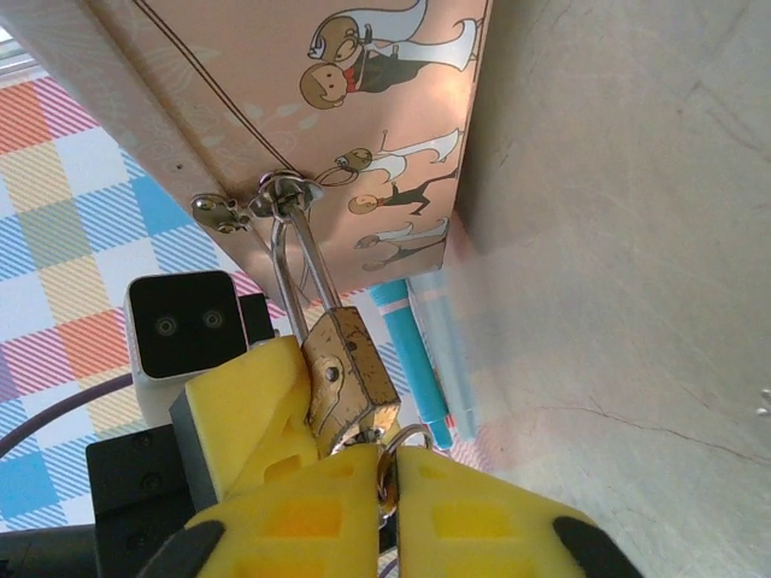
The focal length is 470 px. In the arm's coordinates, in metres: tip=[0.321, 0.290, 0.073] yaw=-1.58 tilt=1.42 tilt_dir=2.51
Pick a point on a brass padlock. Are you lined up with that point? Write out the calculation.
Brass padlock: pixel (354, 397)
Going straight down, the gripper lands at: (673, 386)
Offset right in the image ≈ -0.014 m
Offset up in the image ≈ 0.001 m
Image right, in the arm's axes = (cos(yaw), sin(yaw)) = (cos(-1.58), sin(-1.58)) = (-0.009, -1.000)
Image up, in the arm's axes = (-sin(yaw), cos(yaw)) = (1.000, -0.009)
Move = offset right · image right + offset up · image up = -0.014 · (-0.009, -1.000) + 0.001 · (1.000, -0.009) = (0.001, 0.014) m
Target = tip + move = (0.321, 0.290) + (0.001, 0.014) = (0.322, 0.304) m
Length of the move = √(0.001² + 0.014²) = 0.014 m
Lined up (within 0.02 m)? 0.014 < 0.02, so yes
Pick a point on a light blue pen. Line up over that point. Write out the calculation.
Light blue pen: pixel (389, 295)
Going straight down, the gripper lands at: (673, 386)
Offset right in the image ≈ -0.104 m
Offset up in the image ≈ -0.423 m, ignoring height (the point only appears above the landing spot because of the viewpoint)
Image right, in the arm's axes = (cos(yaw), sin(yaw)) = (cos(-1.58), sin(-1.58)) = (-0.009, -1.000)
Image up, in the arm's axes = (-sin(yaw), cos(yaw)) = (1.000, -0.009)
Move = offset right · image right + offset up · image up = -0.104 · (-0.009, -1.000) + (-0.423) · (1.000, -0.009) = (-0.422, 0.108) m
Target = tip + move = (0.321, 0.290) + (-0.422, 0.108) = (-0.101, 0.398) m
Length of the move = √((-0.422)² + 0.108²) = 0.436 m
Already lined up (within 0.02 m)? 0.436 ≥ 0.02, so no
